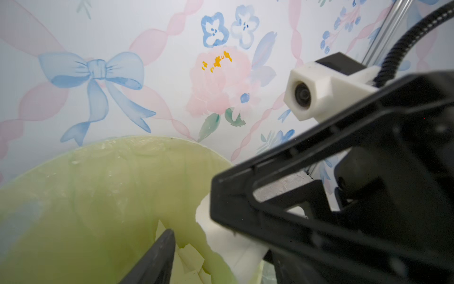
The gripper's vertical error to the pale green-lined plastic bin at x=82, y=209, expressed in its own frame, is 0.083 m down.
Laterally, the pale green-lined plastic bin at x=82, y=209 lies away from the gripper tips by 0.192 m to the left.
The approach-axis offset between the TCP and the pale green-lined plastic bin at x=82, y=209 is 0.093 m.
